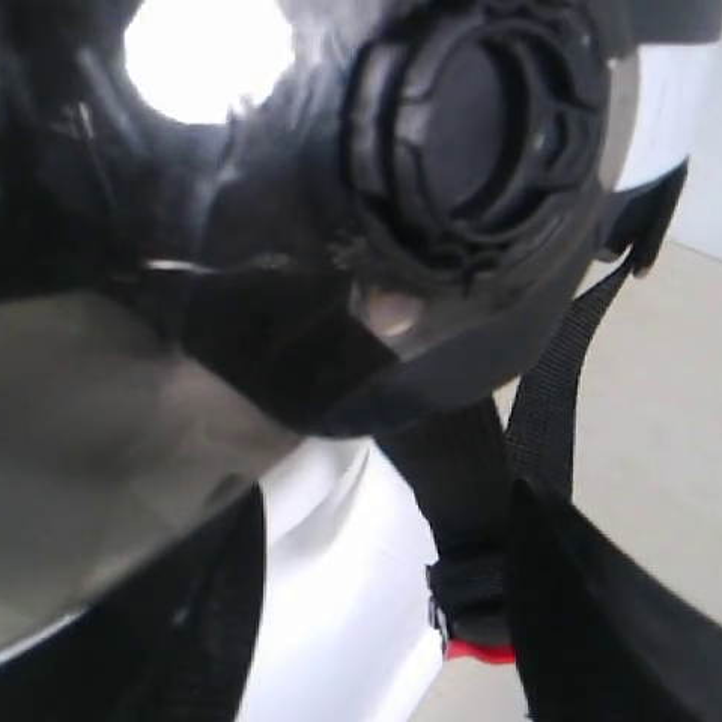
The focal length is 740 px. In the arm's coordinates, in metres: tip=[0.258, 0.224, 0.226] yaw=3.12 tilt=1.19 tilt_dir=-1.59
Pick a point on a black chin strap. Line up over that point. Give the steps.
Black chin strap: pixel (462, 483)
Spot straight below the gripper: (388, 525)
Offset right in the picture ≈ 0.015 m
Offset up in the picture ≈ 0.019 m
Picture right, in the arm's axes = (cos(yaw), sin(yaw)) = (cos(3.12), sin(3.12)) = (-1.000, 0.022)
Picture up, in the arm's axes = (-sin(yaw), cos(yaw)) = (-0.022, -1.000)
Move = offset right × picture right + offset up × picture up = 0.015 × (-1.000, 0.022) + 0.019 × (-0.022, -1.000) = (-0.015, -0.019) m
Goal = tip + move = (0.258, 0.224) + (-0.015, -0.019) = (0.243, 0.205) m
Distance to move = √((-0.015)² + (-0.019)²) = 0.024 m
Already lined up (within 0.02 m)? 0.024 ≥ 0.02, so no
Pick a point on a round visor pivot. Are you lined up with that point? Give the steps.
Round visor pivot: pixel (479, 130)
Spot straight below the gripper: (388, 525)
Offset right in the picture ≈ 0.009 m
Offset up in the picture ≈ 0.004 m
Picture right, in the arm's axes = (cos(yaw), sin(yaw)) = (cos(3.12), sin(3.12)) = (-1.000, 0.022)
Picture up, in the arm's axes = (-sin(yaw), cos(yaw)) = (-0.022, -1.000)
Move = offset right × picture right + offset up × picture up = 0.009 × (-1.000, 0.022) + 0.004 × (-0.022, -1.000) = (-0.009, -0.004) m
Goal = tip + move = (0.258, 0.224) + (-0.009, -0.004) = (0.249, 0.220) m
Distance to move = √((-0.009)² + (-0.004)²) = 0.010 m
Lined up (within 0.02 m)? 0.010 < 0.02, so yes
